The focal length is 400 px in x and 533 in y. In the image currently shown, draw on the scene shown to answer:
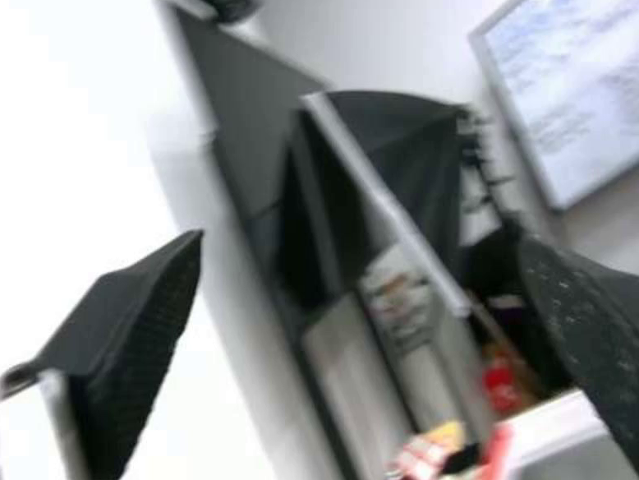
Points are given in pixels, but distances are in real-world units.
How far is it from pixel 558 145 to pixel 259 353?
6.201 ft

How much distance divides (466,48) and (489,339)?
132.2cm

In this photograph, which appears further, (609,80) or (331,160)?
(609,80)

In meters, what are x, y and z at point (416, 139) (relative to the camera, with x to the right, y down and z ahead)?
(0.293, -0.229, 1.199)

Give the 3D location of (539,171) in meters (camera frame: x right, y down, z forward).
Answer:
(1.190, -0.279, 2.119)

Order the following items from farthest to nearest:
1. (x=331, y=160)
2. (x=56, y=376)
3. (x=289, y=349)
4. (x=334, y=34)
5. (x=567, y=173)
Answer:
1. (x=334, y=34)
2. (x=567, y=173)
3. (x=331, y=160)
4. (x=289, y=349)
5. (x=56, y=376)

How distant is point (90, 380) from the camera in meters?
0.071

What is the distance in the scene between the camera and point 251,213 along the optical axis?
847mm

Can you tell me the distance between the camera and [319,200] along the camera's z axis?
41.72 inches

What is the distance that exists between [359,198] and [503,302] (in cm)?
144.8

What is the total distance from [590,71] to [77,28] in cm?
222.7

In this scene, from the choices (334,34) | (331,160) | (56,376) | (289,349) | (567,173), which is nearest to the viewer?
(56,376)

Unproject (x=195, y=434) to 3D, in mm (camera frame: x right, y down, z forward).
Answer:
(-276, 324, 891)

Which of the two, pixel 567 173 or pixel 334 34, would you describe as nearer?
pixel 567 173

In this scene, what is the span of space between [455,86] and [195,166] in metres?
1.831

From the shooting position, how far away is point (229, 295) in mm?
925

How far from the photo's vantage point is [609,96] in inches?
76.78

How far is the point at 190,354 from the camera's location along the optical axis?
0.868 m

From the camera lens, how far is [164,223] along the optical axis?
2.807ft

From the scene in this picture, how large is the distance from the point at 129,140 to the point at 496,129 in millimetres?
2056

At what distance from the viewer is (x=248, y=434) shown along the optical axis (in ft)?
2.744

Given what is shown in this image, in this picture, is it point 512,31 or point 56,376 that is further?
point 512,31

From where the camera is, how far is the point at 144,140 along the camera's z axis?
88.8cm
